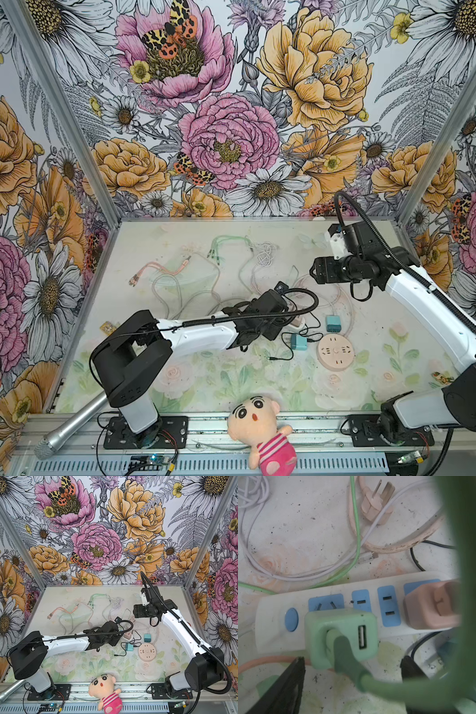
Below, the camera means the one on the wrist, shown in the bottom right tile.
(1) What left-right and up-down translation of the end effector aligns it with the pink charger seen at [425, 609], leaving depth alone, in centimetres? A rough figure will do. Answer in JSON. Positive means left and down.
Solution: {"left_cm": -4, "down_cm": -3}
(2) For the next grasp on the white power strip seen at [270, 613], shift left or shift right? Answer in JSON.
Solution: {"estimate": "left"}
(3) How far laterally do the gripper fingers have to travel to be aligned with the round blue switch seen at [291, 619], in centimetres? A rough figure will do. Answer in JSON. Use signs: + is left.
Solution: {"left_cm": 6}
